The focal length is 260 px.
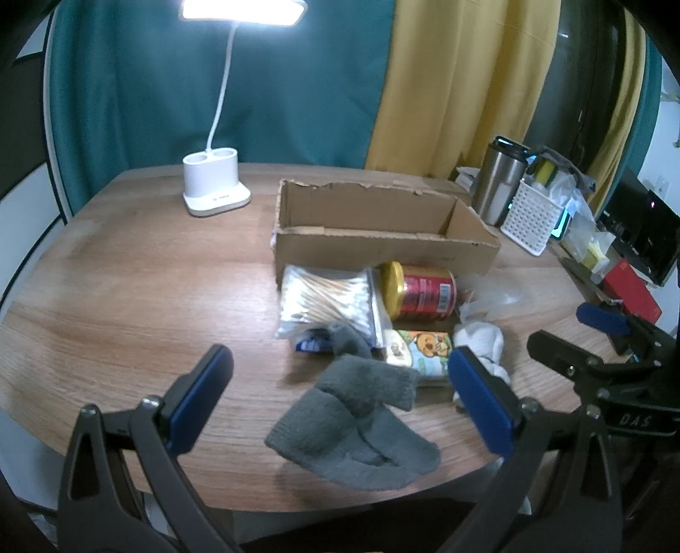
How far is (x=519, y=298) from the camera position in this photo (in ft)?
0.993

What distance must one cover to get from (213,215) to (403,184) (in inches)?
15.34

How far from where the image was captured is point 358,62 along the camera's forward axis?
381mm

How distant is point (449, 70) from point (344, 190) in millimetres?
387

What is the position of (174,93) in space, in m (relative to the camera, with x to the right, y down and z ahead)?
(-0.332, -0.365, 0.352)

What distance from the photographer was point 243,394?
0.176 metres

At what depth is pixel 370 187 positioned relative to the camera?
0.322 metres

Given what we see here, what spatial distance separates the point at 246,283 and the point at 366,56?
1.539 feet

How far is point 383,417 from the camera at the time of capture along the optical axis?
0.494ft

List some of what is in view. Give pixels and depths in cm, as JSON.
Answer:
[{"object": "grey sock", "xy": [353, 419], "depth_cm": 14.5}]

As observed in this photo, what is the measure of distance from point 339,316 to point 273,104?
1.488 ft

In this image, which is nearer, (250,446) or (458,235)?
(250,446)

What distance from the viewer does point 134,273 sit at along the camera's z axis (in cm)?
24.0

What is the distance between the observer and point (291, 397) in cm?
18.2

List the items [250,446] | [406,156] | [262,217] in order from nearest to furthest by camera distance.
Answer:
[250,446] < [262,217] < [406,156]

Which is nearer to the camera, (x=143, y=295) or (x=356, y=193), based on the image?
(x=143, y=295)

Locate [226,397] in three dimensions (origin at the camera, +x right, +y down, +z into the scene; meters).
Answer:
(-0.086, 0.095, 0.171)

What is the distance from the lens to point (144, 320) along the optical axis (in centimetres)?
20.1
